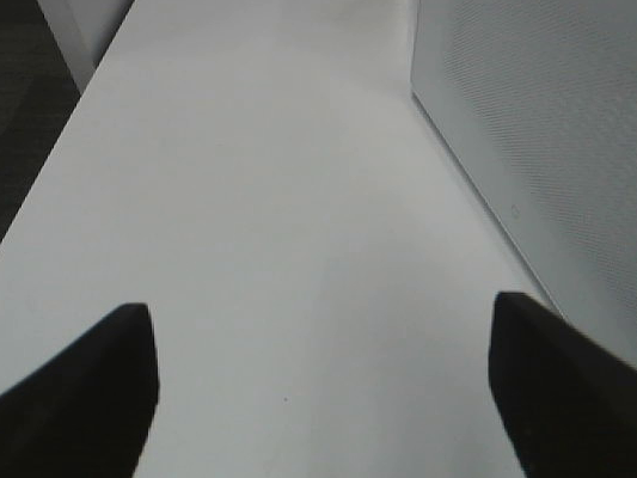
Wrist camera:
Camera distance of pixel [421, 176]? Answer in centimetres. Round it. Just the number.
50
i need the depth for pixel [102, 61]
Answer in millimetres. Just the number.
631
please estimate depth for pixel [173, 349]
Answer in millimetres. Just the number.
412
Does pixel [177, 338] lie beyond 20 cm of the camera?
yes
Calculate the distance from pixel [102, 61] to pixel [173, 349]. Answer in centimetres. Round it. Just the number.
37
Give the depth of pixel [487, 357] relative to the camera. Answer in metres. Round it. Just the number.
0.40
